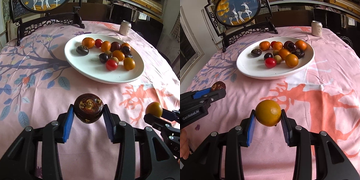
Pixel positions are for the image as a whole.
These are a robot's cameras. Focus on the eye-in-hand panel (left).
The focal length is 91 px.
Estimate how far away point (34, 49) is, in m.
0.296
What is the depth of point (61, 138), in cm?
6.3
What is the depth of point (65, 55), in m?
0.221
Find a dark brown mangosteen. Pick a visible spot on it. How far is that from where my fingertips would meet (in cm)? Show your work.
Where the fingertips would meet: pixel (88, 106), depth ≈ 13.1 cm
Dark brown mangosteen: pixel (88, 112), depth ≈ 10.7 cm
Forward = object depth − fingertip depth = 10.7 − 13.1 = -2.4 cm
Right of the fingertips ≈ 0.1 cm
Down from the fingertips ≈ 0.1 cm
Total distance = √(forward² + right² + down²) = √((-2.4)² + 0.1² + 0.1²) = 2.4 cm
